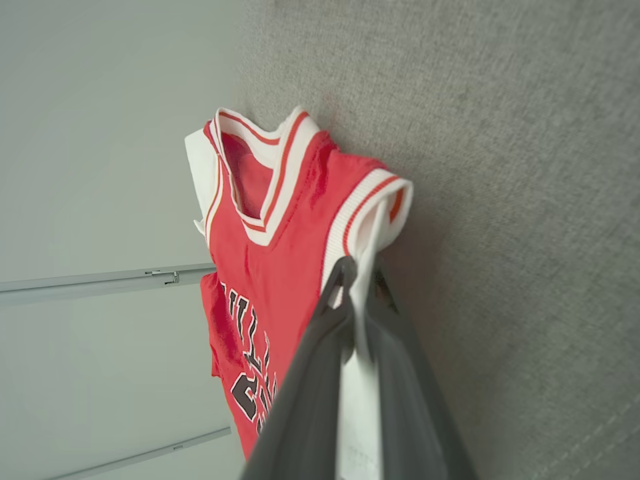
Q: distance from camera to the garment at <268, 267>? (Unit: cm) A rough figure will do. Use a full sentence.
A: The garment at <268, 267> has a depth from the camera of 19 centimetres.
Q: How far is point <298, 402> from where the picture was taken? (Unit: cm) A rough figure will do. Use a full sentence.
A: Point <298, 402> appears at a camera distance of 6 centimetres.
Q: Which lies at a shorter distance from the camera: point <583, 248> or point <380, 44>? Use a full sentence.
A: In the comparison between point <583, 248> and point <380, 44>, the closer to the camera is point <583, 248>.
Q: Okay, point <36, 433> versus point <443, 307>: which one's closer to the camera? Use a full sentence.
A: Looking at point <36, 433> and point <443, 307>, the camera sits closer to point <443, 307>.
Q: Which is further off, point <232, 261> or point <46, 209>? Use a full sentence.
A: Of point <232, 261> and point <46, 209>, the one farther from the camera is point <46, 209>.
